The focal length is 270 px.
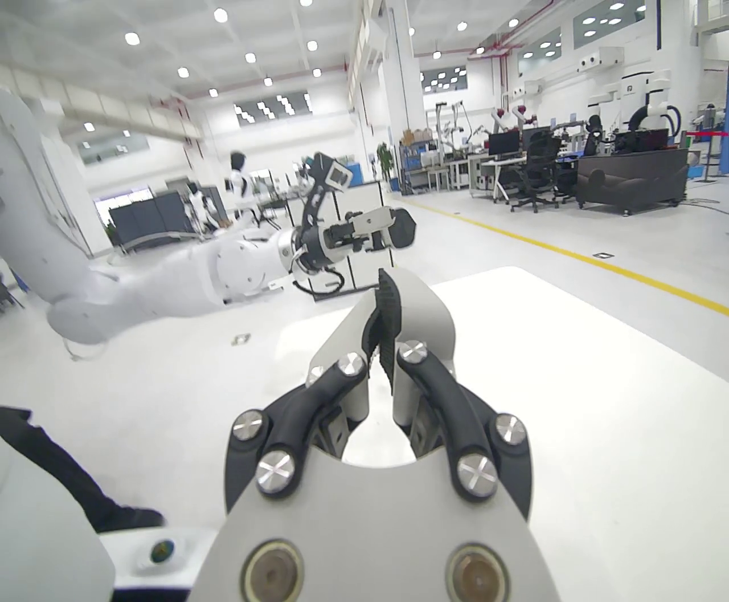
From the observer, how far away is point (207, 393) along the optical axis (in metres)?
1.68

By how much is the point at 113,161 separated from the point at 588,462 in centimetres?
856.3

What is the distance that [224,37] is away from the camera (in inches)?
180.06

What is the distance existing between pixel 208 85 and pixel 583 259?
8.18 m

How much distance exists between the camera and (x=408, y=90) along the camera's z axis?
5232 millimetres

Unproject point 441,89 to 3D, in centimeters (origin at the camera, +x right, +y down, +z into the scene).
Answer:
(181.9, -488.6, 668.4)

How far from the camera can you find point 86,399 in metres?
1.86

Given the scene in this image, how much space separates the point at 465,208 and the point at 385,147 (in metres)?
2.87

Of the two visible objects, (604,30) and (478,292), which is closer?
(478,292)

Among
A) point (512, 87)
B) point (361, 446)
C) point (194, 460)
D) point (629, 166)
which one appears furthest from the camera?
point (512, 87)

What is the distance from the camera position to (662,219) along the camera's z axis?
9.142ft

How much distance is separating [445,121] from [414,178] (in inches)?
61.27

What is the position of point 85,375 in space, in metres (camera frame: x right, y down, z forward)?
(-2.532, 0.810, 2.203)

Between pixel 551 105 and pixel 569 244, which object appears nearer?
pixel 569 244

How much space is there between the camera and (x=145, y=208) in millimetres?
3634

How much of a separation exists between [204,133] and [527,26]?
8.15 meters

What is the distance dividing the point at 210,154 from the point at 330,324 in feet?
26.60

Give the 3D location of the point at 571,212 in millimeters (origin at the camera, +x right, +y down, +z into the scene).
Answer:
(2807, -1003, 3706)

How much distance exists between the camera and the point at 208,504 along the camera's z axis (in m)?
1.00

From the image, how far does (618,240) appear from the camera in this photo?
2.54 m

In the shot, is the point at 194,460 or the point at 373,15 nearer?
the point at 194,460

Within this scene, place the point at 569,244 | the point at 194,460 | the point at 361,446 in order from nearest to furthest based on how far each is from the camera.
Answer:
1. the point at 361,446
2. the point at 194,460
3. the point at 569,244

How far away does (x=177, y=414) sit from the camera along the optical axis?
1.55 m
